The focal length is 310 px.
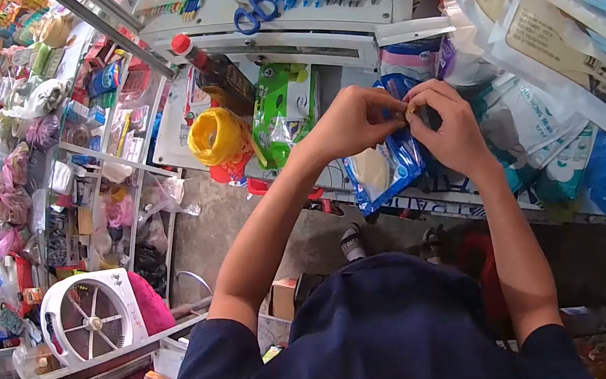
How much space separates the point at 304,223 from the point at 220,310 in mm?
1255

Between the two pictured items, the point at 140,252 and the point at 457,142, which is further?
the point at 140,252

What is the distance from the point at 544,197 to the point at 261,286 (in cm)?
52.5

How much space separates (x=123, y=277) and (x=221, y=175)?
0.633 meters

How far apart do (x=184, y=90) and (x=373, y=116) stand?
540 millimetres

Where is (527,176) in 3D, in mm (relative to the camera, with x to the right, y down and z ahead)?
(417, -18, 477)

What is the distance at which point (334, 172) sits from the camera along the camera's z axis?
61.3cm

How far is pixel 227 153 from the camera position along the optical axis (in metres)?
0.621

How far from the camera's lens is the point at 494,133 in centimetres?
42.6

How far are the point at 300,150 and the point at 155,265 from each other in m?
1.617

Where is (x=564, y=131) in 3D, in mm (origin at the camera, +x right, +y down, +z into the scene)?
(381, -80, 336)

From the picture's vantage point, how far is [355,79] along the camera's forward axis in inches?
24.83

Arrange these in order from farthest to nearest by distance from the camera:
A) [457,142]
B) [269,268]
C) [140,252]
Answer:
[140,252]
[269,268]
[457,142]

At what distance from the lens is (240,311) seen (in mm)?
399

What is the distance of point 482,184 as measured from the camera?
0.363m

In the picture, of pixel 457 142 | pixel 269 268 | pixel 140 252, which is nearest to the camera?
pixel 457 142

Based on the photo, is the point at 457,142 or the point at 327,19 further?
the point at 327,19

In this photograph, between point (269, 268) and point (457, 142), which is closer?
point (457, 142)

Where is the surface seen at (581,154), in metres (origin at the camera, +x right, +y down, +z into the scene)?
(0.446, -0.048, 0.353)

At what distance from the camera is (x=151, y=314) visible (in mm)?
942

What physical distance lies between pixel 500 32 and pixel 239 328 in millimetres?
407

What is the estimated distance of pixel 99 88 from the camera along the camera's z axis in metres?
1.210

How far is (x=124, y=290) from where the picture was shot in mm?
916
